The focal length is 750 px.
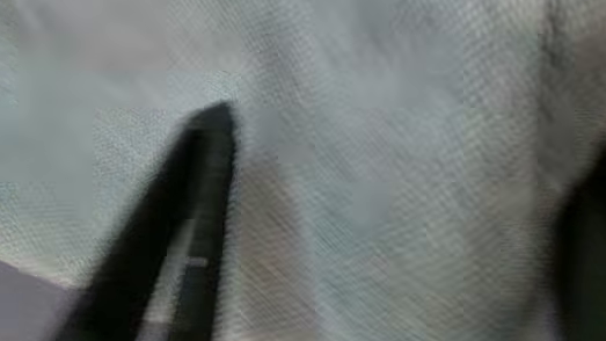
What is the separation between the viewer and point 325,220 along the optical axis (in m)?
0.119

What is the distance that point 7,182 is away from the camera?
166 millimetres

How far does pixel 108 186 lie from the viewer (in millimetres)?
152

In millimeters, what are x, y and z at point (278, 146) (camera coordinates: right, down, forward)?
(-4, -4, 125)

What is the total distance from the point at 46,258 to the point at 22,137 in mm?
28

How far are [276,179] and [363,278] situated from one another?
0.075ft

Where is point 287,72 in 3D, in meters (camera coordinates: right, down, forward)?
(-0.002, -0.016, 0.119)

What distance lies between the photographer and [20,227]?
0.534 feet

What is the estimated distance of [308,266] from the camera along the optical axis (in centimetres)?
12.3

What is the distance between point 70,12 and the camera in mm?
149

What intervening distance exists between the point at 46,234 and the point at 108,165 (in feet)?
0.073

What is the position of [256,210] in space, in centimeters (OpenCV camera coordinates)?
(-0.8, 0.7, 13.0)

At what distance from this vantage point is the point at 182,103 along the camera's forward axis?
0.140 m

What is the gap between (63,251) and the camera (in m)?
0.157

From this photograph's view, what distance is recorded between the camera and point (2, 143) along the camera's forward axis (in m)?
0.168
